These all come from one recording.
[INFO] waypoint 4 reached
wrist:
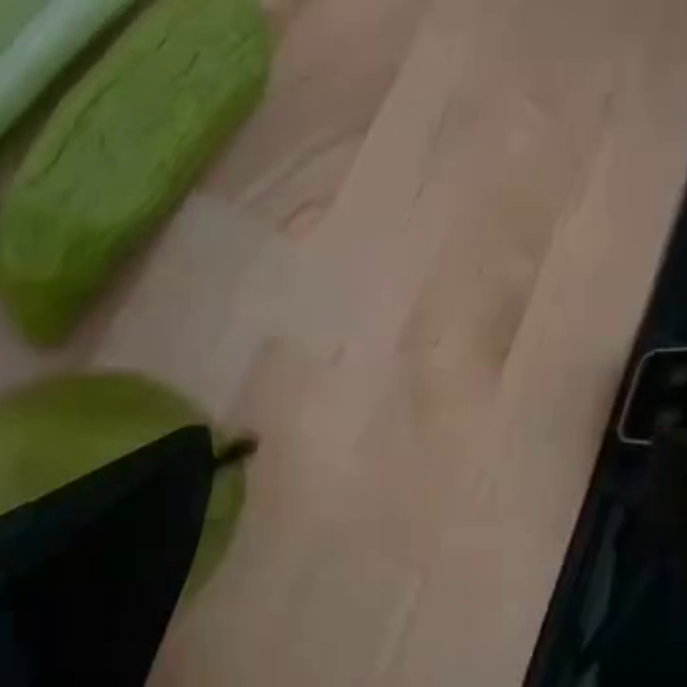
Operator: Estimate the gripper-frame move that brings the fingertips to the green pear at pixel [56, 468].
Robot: left: 11.1 cm, down: 4.3 cm, forward: 6.8 cm
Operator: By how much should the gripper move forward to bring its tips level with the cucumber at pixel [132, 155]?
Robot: ~9.0 cm
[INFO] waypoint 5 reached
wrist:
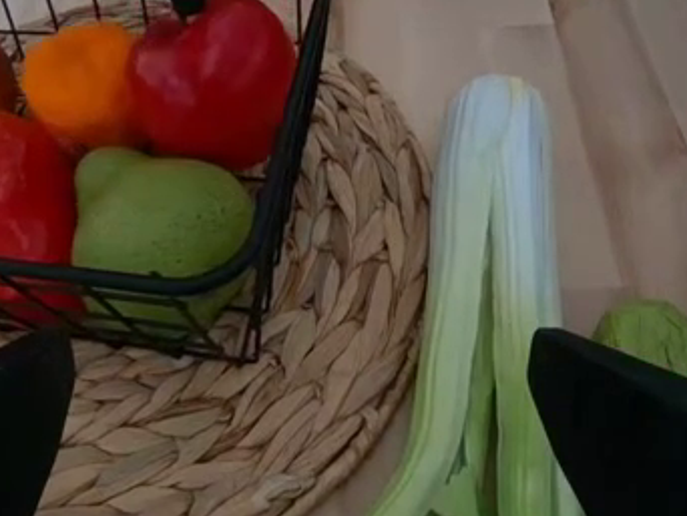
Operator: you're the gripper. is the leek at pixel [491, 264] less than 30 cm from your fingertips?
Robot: yes
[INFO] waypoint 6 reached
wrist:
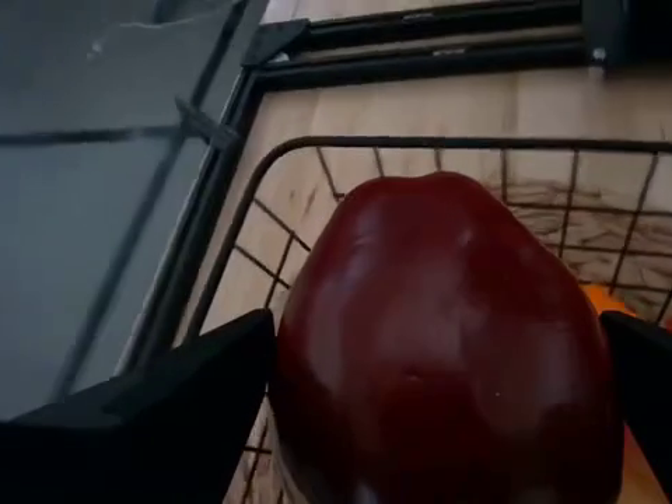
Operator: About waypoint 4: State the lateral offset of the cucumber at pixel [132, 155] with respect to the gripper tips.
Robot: left: 8.3 cm
